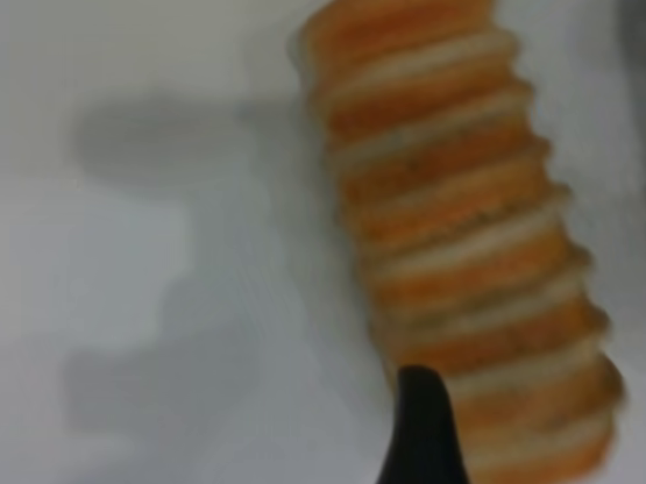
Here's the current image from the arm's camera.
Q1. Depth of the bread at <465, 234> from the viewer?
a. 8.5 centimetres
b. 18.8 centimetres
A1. b. 18.8 centimetres

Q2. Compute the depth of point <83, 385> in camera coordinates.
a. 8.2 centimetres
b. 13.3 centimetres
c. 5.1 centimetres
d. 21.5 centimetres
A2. d. 21.5 centimetres

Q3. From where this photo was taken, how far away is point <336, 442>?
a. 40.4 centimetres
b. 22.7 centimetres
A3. b. 22.7 centimetres

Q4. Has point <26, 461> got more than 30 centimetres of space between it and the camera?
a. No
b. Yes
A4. a. No

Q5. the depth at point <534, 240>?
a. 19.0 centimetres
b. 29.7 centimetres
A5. a. 19.0 centimetres

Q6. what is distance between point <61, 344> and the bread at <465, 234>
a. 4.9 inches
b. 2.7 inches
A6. a. 4.9 inches

